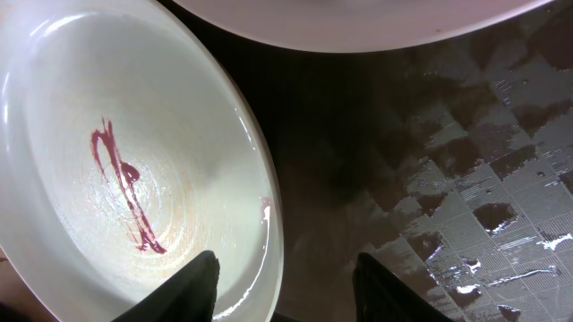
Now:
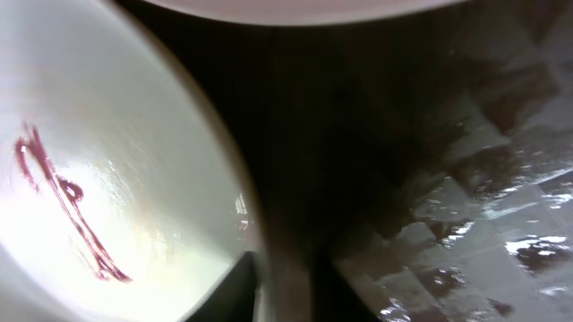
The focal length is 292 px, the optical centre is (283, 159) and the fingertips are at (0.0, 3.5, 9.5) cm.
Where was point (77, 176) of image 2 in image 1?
[137, 163]
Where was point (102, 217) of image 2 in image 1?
[152, 197]
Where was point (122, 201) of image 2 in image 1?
[169, 184]
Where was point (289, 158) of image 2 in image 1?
[314, 148]
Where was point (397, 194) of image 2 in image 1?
[395, 174]
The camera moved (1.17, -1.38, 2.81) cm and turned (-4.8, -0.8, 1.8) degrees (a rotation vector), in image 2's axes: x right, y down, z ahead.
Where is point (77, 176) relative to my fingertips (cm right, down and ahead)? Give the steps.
In image 1: (137, 163)
Lens distortion: small
Corrected for the turn = (137, 163) rotated by (4.8, 0.8, -1.8) degrees = (142, 143)
Parallax in x = 142 − 77 = 65 px
Pixels from centre = 142 − 283 = -141 px
Depth = (focal length × move right − pixels from centre × move ahead) ÷ parallax = (292 × 1.17 − (-141) × 2.81) ÷ 65 = (341.64 − (-396.21)) ÷ 65 = 737.85 ÷ 65 = 11.4 cm
Right of the camera ≈ -8.2 cm
Down from the camera ≈ 0.7 cm
Offset = (right, down, depth) − fingertips = (-8.2, 0.7, 11.4) − (0.0, 3.5, 9.5) = (-8.2, -2.8, 1.9) cm
Would closing now pinch that exact spot? no
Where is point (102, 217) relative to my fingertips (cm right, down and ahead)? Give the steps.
In image 1: (152, 197)
Lens distortion: small
Corrected for the turn = (152, 197) rotated by (4.8, 0.8, -1.8) degrees = (159, 176)
Parallax in x = 159 − 102 = 57 px
Pixels from centre = 159 − 283 = -124 px
Depth = (focal length × move right − pixels from centre × move ahead) ÷ parallax = (292 × 1.17 − (-124) × 2.81) ÷ 57 = (341.64 − (-348.44)) ÷ 57 = 690.08 ÷ 57 = 12.1 cm
Right of the camera = (x − centre x) × depth ÷ focal length = (102 − 283) × 12.1 ÷ 292 = -7.5 cm
Down from the camera = (y − centre y) × depth ÷ focal length = (217 − 159) × 12.1 ÷ 292 = 2.4 cm
Offset = (right, down, depth) − fingertips = (-7.5, 2.4, 12.1) − (0.0, 3.5, 9.5) = (-7.5, -1.1, 2.6) cm
Would closing now pinch that exact spot? no
